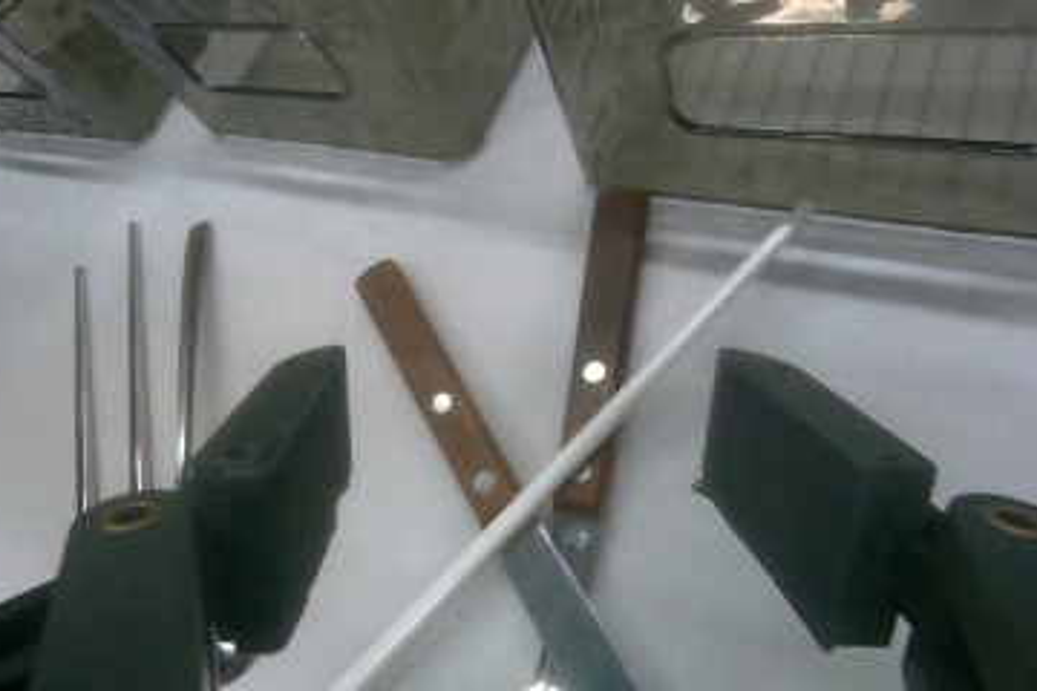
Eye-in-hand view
Would the wooden handle at pixel column 416, row 346 go between two walls 30mm apart?
Options: Yes | No
=> Yes
please estimate depth for the white stick at pixel column 519, row 511
Options: 158mm | 394mm | 622mm | 249mm
=> 158mm
Depth of the wooden handle at pixel column 416, row 346 from the viewer?
Options: 86mm | 58mm | 129mm | 192mm
=> 192mm
